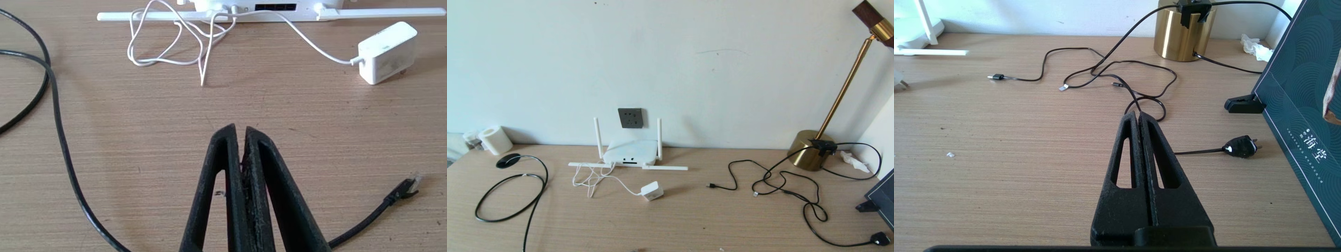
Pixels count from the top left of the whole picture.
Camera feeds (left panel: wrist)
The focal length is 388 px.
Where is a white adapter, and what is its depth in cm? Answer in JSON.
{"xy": [387, 51], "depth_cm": 41.0}
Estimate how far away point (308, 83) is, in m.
0.433
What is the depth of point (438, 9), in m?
0.517
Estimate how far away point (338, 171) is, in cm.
35.3
